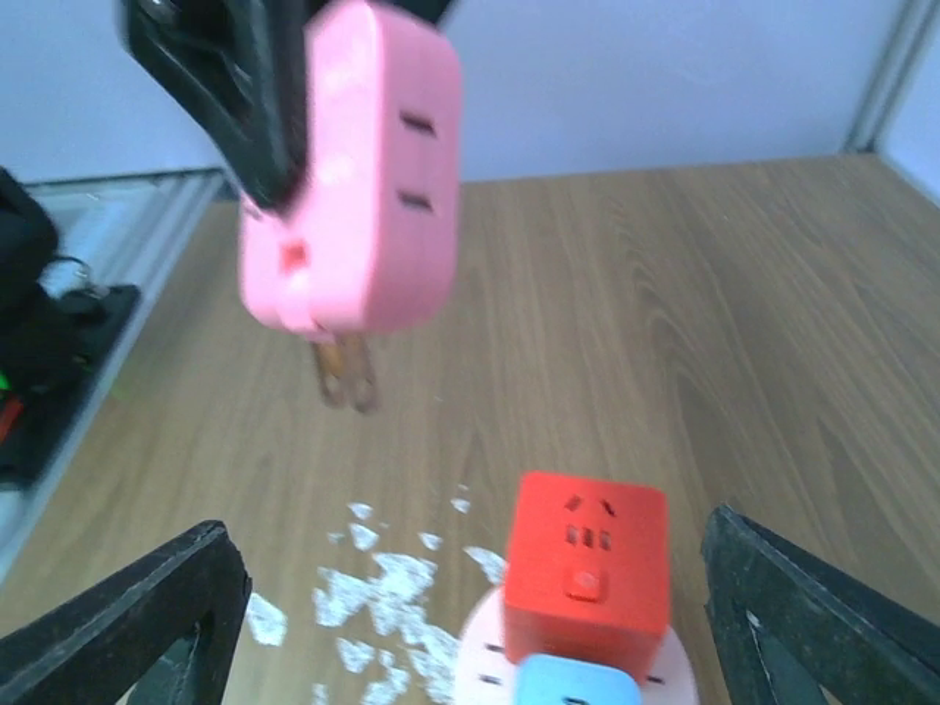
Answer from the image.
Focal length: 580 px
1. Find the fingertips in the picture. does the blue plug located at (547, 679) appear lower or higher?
lower
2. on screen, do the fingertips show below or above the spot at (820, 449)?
below
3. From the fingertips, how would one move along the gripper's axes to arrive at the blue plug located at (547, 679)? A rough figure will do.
0.03 metres right / 0.12 metres down / 0.06 metres forward
